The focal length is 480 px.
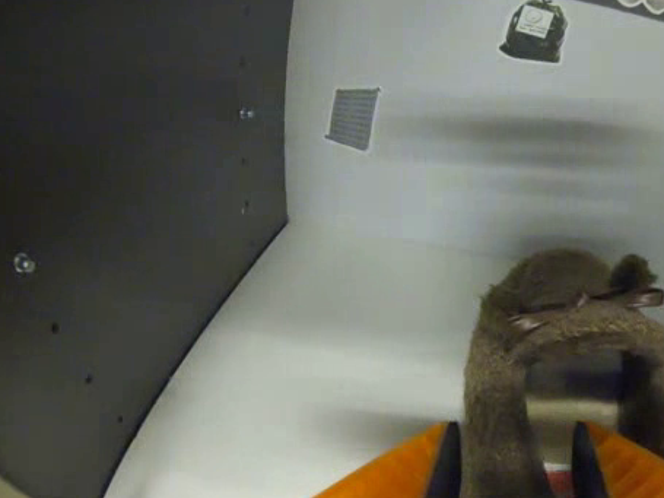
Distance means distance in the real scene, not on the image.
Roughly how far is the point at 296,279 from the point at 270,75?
5.42 inches

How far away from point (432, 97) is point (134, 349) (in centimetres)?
22.4

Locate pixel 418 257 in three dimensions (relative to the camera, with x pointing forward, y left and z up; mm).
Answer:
(306, -57, -7)

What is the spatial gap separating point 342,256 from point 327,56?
144 millimetres

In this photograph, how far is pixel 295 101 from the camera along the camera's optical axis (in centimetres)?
29.4

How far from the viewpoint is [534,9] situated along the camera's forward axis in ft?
0.689

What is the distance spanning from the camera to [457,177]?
0.290 meters

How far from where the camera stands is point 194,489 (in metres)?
0.171

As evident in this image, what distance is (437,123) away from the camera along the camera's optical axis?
27.4 centimetres

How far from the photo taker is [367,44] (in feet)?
0.846

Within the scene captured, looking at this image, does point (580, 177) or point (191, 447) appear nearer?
point (191, 447)

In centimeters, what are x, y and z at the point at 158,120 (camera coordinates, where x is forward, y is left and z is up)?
(18.1, 7.7, 5.6)

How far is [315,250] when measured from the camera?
12.32 inches

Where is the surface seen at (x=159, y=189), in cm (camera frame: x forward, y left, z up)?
(19.5, 7.8, 2.7)

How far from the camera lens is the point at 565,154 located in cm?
25.6

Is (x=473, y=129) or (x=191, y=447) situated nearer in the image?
(x=191, y=447)

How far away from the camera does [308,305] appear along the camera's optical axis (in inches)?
10.48

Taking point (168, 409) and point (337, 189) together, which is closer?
point (168, 409)

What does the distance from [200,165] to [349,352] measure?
0.417 ft

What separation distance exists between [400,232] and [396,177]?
0.153 ft

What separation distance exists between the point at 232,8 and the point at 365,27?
0.090 metres
